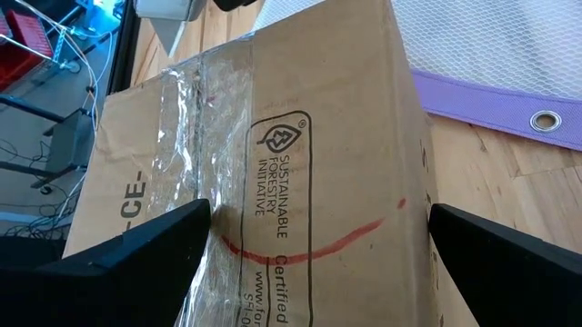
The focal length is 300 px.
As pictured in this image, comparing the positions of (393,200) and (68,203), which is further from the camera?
(68,203)

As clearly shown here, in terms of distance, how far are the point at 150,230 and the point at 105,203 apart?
86mm

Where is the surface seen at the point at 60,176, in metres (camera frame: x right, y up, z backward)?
(-1.763, -0.079, -2.201)

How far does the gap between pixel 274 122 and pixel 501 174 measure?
0.403 ft

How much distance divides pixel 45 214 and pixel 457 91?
2650 mm

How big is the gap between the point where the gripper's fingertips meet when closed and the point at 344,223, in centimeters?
2.5

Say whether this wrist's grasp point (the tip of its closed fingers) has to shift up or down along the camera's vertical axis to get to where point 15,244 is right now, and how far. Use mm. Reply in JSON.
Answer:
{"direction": "down", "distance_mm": 398}

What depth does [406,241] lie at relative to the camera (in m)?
0.077

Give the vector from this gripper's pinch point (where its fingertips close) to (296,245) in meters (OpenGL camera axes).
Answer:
(-0.009, -0.005, 0.019)

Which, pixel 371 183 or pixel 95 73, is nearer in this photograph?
pixel 371 183

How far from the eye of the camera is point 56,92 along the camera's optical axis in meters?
3.082

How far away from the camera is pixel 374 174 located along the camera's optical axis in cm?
8.4

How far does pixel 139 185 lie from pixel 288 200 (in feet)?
0.257

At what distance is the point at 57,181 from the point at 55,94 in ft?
4.691

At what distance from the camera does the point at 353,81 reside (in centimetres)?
9.4

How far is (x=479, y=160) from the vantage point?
0.511ft

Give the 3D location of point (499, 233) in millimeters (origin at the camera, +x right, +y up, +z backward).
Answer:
(55, -18, -78)

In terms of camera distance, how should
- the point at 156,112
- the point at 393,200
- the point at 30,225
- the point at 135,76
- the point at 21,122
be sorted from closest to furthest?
the point at 393,200, the point at 156,112, the point at 135,76, the point at 30,225, the point at 21,122

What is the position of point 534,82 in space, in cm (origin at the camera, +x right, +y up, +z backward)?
(12.5, 4.4, -15.1)

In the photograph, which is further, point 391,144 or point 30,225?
point 30,225

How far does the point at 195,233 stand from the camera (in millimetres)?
94

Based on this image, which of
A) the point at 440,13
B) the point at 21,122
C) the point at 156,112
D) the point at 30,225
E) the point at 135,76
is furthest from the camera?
the point at 21,122

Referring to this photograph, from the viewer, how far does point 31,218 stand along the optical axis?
191.5cm

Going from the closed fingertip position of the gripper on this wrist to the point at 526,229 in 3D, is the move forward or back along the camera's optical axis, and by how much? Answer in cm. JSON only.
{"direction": "forward", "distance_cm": 2.8}

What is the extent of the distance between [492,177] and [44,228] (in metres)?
2.518

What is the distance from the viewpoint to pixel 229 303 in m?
0.097

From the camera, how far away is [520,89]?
15.3 cm
